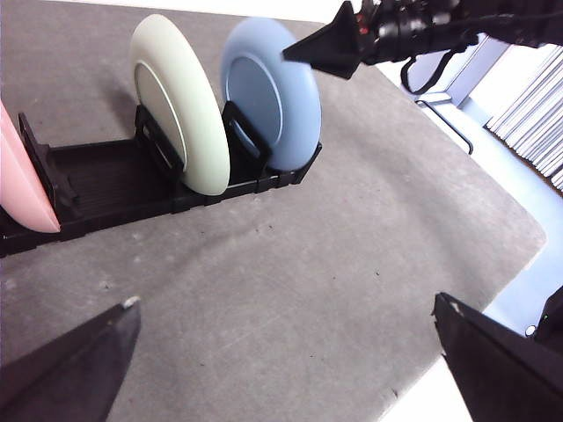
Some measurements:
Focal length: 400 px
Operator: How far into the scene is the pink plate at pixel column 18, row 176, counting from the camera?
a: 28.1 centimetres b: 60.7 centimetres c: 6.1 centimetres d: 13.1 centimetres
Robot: a: 28.1 centimetres
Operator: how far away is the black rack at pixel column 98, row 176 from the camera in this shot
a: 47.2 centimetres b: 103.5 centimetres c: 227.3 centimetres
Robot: a: 47.2 centimetres
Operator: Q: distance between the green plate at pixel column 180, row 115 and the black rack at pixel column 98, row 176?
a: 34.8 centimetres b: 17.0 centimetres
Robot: b: 17.0 centimetres
